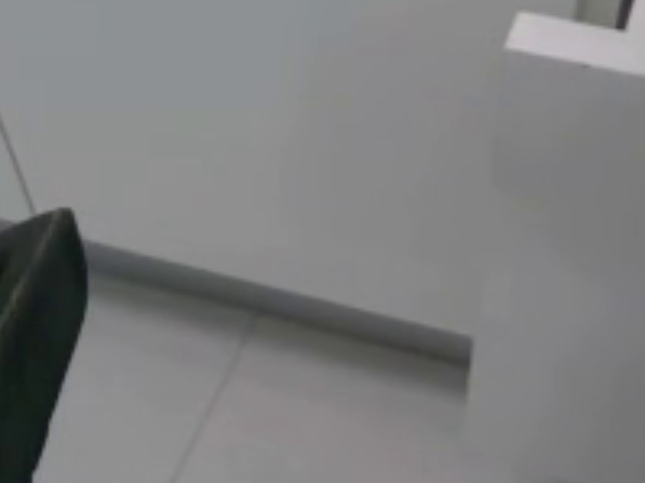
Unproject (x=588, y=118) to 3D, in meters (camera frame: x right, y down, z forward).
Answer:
(0.072, -0.033, 0.282)

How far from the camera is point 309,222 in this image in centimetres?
69.7

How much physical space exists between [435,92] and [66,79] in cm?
23.8

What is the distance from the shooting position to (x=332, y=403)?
0.831 meters

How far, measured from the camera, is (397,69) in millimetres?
583

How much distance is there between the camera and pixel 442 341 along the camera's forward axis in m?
0.825

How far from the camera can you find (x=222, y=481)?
0.793 metres

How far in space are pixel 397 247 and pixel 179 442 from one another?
25.0 cm

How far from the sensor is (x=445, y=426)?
819mm

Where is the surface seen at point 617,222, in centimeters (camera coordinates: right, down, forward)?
(8.8, -0.6, 30.6)

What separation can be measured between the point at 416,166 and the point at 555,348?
0.933 ft

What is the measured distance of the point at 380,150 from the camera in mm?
631

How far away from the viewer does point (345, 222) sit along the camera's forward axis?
2.248 ft

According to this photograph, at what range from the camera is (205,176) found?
0.699 meters

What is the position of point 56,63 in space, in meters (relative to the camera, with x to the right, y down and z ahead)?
(-0.160, -0.108, 0.668)
